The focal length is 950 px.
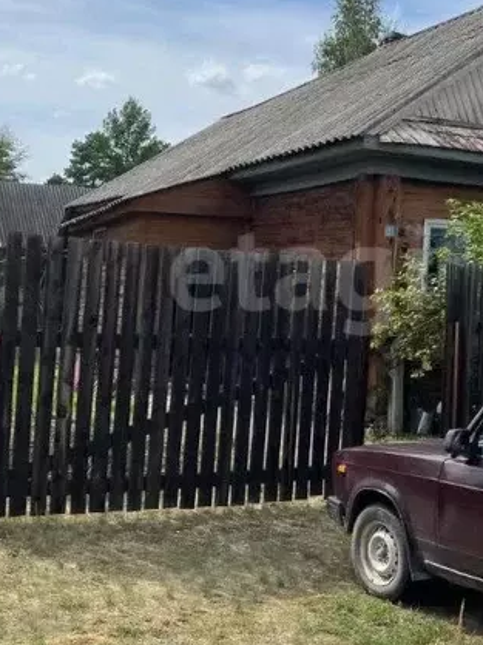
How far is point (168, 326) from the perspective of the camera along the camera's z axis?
6948mm

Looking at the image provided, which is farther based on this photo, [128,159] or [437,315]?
[128,159]

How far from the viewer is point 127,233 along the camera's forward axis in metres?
16.5

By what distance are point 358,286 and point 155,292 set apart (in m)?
1.79

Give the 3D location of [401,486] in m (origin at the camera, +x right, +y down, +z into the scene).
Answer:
(0.89, 0.91, 5.26)

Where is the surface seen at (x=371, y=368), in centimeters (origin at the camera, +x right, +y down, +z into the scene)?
(157, 55, 1142)

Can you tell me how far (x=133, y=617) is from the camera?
195 inches

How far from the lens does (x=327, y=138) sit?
1181 centimetres

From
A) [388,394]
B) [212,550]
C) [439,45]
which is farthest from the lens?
[439,45]

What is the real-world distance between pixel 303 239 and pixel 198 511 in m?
6.83

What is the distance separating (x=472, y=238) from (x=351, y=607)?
4.91 metres

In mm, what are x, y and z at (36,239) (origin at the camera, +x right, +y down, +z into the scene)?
(-1361, -553, 6393)

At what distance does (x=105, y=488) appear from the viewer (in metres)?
6.85

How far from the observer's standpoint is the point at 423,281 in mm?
9706

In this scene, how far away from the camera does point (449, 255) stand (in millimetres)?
8953

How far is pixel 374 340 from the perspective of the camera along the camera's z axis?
32.7ft

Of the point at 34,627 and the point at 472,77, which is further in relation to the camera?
the point at 472,77

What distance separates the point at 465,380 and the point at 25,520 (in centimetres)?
366

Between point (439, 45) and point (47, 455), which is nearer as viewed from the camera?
point (47, 455)

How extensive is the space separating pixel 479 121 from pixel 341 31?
80.3 ft

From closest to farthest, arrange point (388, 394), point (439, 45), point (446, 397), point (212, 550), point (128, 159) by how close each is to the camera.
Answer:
point (212, 550), point (446, 397), point (388, 394), point (439, 45), point (128, 159)

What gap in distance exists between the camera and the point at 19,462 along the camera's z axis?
658cm

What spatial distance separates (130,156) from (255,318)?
6628 centimetres
